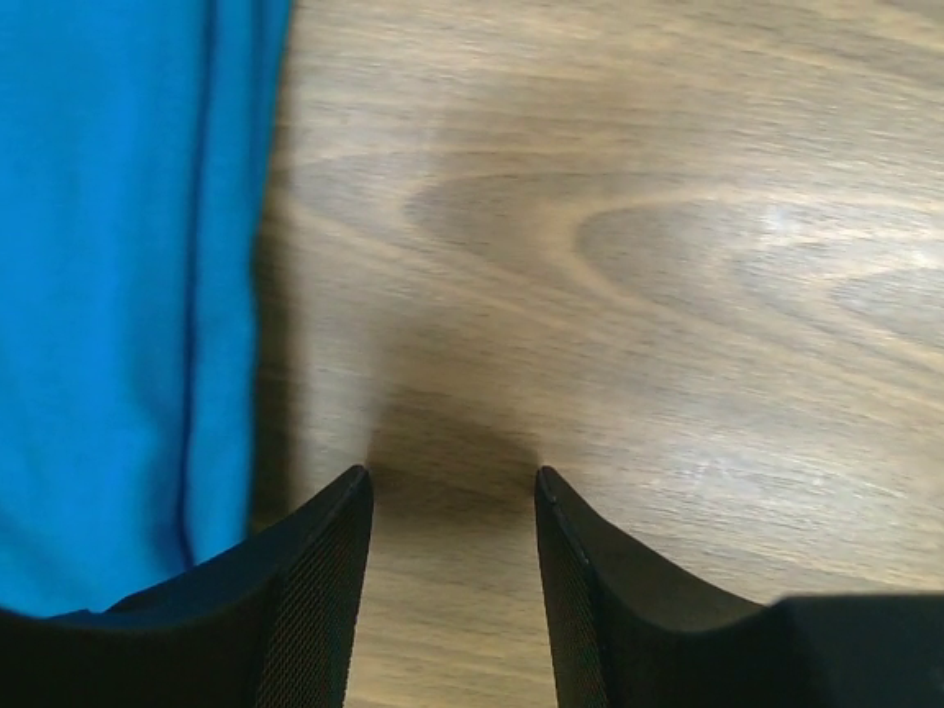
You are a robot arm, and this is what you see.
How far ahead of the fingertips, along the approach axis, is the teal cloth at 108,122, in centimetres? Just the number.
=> 2.8
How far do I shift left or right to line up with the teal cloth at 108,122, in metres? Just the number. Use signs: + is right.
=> -0.058
